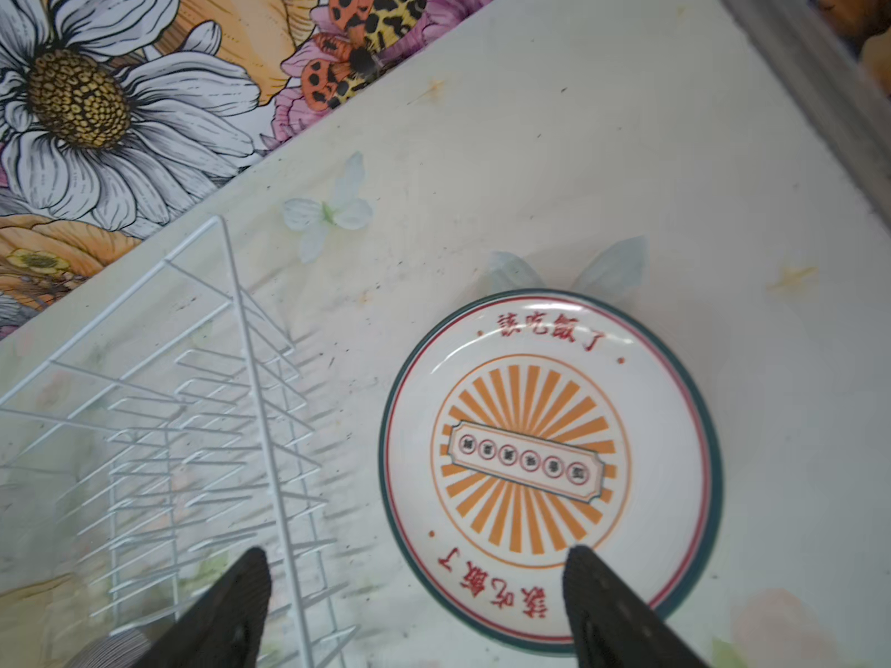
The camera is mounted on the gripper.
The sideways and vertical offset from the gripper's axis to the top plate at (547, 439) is 7.7 cm right and 5.0 cm down.
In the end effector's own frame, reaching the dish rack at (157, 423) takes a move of 27.9 cm left, 16.0 cm down and 27.4 cm forward.
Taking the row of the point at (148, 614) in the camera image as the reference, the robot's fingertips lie above it.
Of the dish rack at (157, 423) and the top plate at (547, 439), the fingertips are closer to the top plate.
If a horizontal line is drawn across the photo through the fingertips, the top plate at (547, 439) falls above it.
